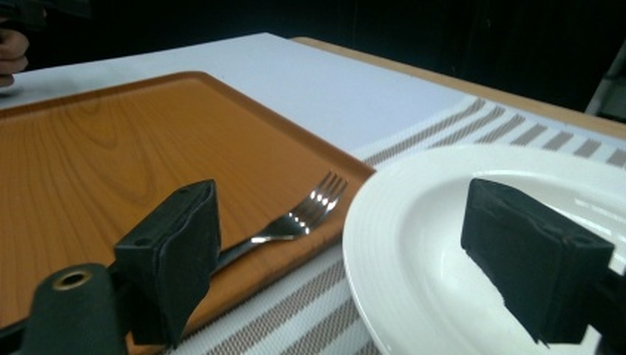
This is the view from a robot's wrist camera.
Operator: how much further back is the spot at pixel (217, 156) compared to the fork located at (296, 222)
Robot: 7.7 cm
Operator: Need depth of the plate located at (443, 244) from the camera.
Robot: 19.2 cm
Operator: Which is nearest the camera out of the spot at pixel (225, 306) and the spot at pixel (129, 204)?
Robot: The spot at pixel (225, 306)
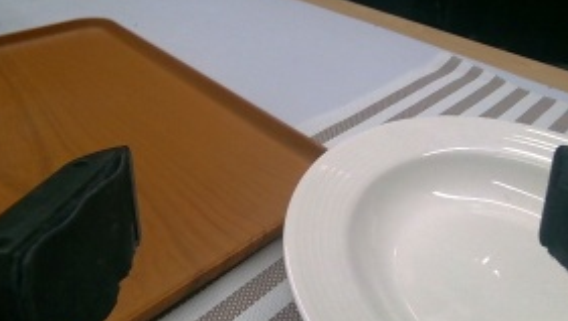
Operator: how much further back is the spot at pixel (504, 85) compared to the plate located at (478, 235)
Robot: 14.7 cm
Operator: Need depth of the spot at pixel (292, 182) from the camera.
Robot: 27.3 cm
Operator: Which is nearest the camera out of the spot at pixel (528, 178) and the spot at pixel (546, 17)?
Robot: The spot at pixel (528, 178)
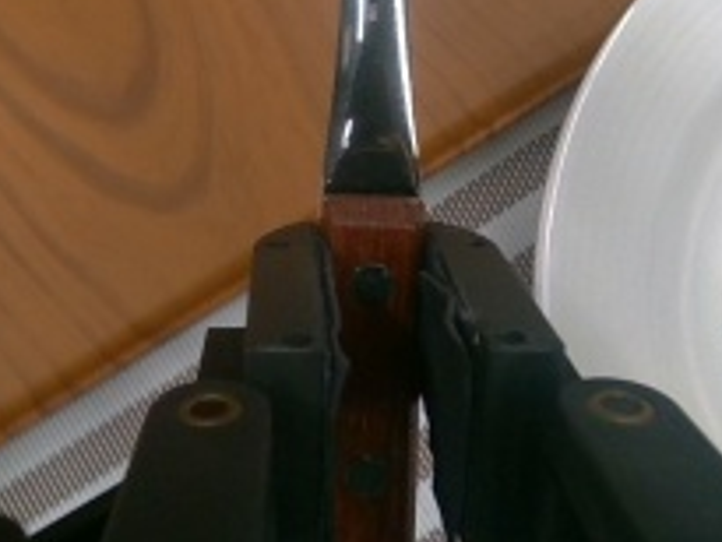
Operator: how much further back is the spot at pixel (276, 86) compared to the spot at pixel (547, 427)
Robot: 12.1 cm
Operator: Need depth of the spot at pixel (346, 191) from the camera.
Robot: 9.7 cm
Operator: Which is nearest the camera out of the spot at pixel (209, 234) and the spot at pixel (396, 293)?
Robot: The spot at pixel (396, 293)
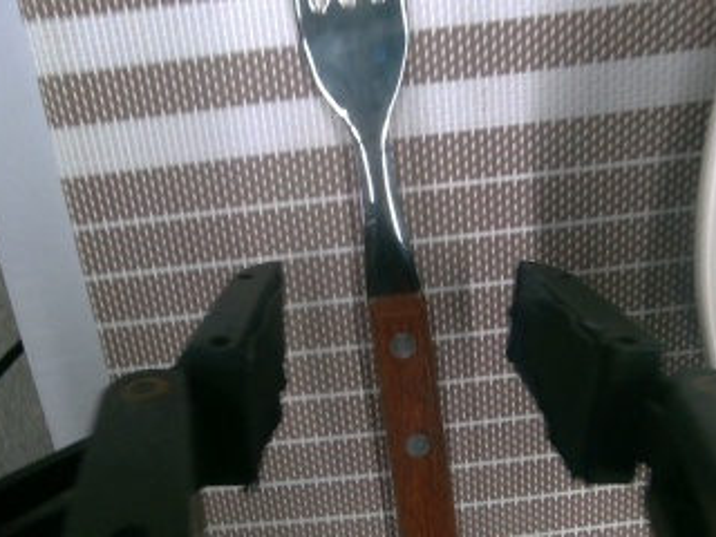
Operator: Need depth of the spot at pixel (7, 72) from the camera.
Robot: 10.8 cm
Operator: Which is nearest the camera out of the spot at pixel (269, 332) and the spot at pixel (560, 30)?
Robot: The spot at pixel (269, 332)
